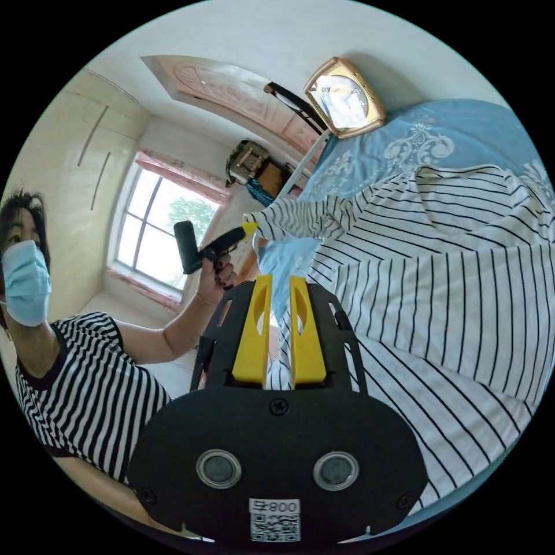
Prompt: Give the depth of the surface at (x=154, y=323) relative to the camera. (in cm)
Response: Maybe 366.8 cm.

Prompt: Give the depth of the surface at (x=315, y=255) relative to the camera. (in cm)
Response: Maybe 57.0 cm.

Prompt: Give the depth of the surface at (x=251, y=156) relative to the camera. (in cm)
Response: Maybe 206.6 cm.

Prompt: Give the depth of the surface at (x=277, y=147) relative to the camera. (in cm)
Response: Maybe 185.8 cm.

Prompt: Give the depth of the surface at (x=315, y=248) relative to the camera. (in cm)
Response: Maybe 62.6 cm.

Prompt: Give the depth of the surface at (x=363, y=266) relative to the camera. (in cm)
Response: Maybe 37.5 cm.

